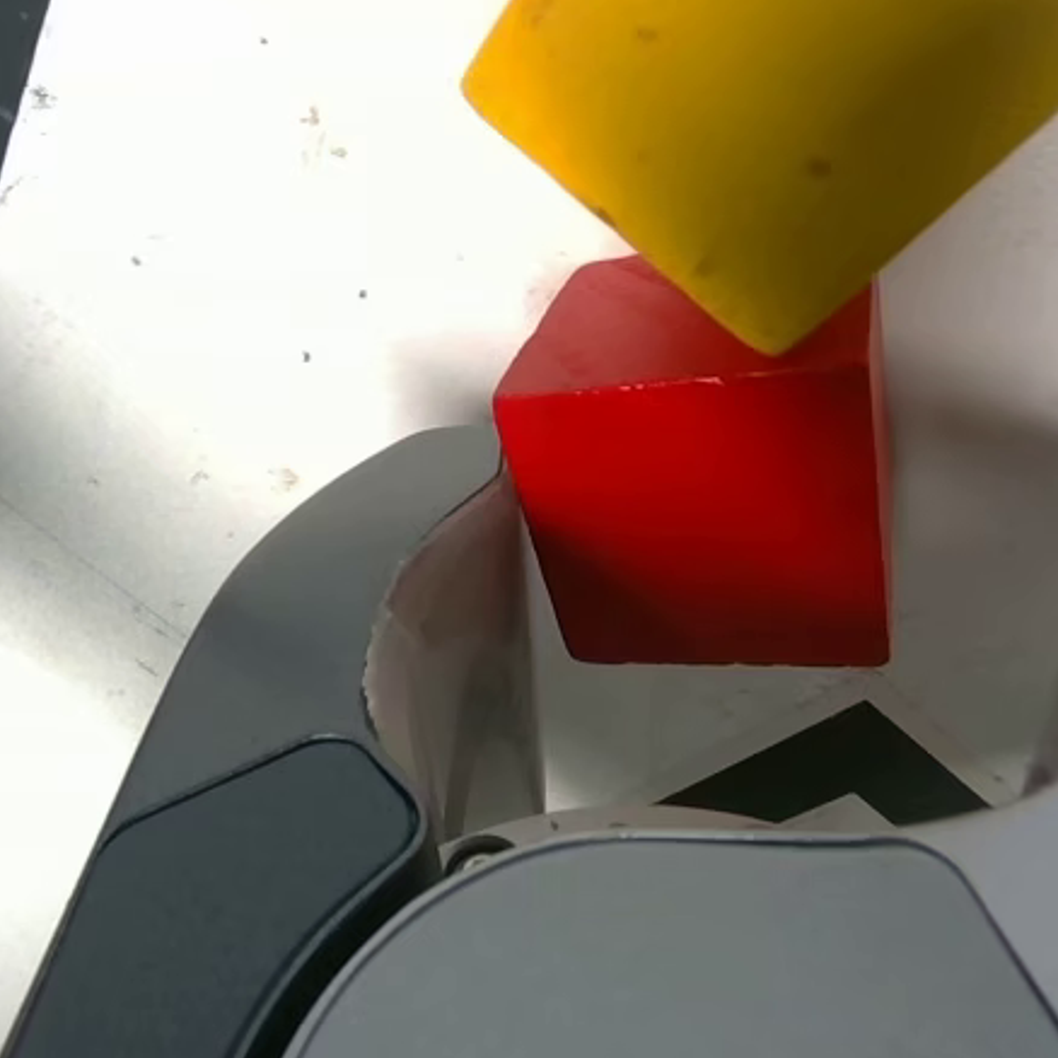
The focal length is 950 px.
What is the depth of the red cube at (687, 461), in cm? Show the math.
Real size ≈ 4.2 cm
Opposite edges: (506, 461), (887, 461)
Apparent size = 887 − 506 = 381 px
Depth = focal length × real size ÷ apparent size = 950 × 4.2 ÷ 381 = 10.5 cm
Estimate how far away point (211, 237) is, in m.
0.151
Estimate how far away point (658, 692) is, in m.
0.182
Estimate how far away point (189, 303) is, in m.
0.160
